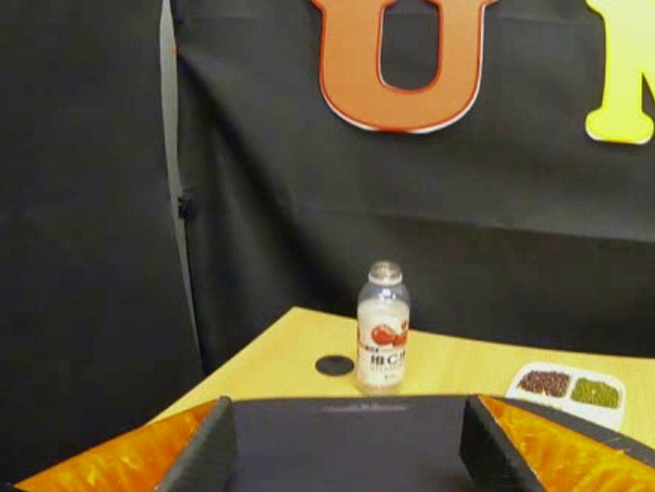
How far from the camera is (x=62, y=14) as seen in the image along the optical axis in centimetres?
62.5

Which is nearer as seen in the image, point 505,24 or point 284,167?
point 505,24

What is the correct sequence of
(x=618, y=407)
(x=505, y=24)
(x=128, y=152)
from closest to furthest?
1. (x=618, y=407)
2. (x=505, y=24)
3. (x=128, y=152)

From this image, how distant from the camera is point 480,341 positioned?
0.730 meters

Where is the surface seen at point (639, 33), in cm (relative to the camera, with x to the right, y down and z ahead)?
(47.6, -36.5, 55.3)

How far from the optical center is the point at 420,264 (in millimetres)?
796

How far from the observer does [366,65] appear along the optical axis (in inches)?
28.46

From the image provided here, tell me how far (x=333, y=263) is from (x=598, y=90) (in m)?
0.554

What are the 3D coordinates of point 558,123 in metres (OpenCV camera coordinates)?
(0.352, -0.209, 0.649)

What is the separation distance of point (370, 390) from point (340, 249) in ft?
1.002

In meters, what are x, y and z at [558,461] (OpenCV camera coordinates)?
(0.057, 0.065, 0.102)

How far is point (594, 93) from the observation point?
2.012 ft

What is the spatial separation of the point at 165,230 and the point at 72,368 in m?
0.375

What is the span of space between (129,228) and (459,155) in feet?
2.015

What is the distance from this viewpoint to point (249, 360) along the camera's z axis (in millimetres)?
706

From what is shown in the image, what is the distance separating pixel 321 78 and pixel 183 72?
0.899ft

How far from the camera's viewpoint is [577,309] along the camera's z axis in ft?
2.377

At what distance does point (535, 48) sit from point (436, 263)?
42.9 centimetres

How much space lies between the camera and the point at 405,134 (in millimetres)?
741

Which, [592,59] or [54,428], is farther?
[54,428]

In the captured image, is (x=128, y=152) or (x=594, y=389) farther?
(x=128, y=152)

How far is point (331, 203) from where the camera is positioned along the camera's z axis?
2.674 ft

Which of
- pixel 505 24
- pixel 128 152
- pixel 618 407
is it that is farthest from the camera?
pixel 128 152
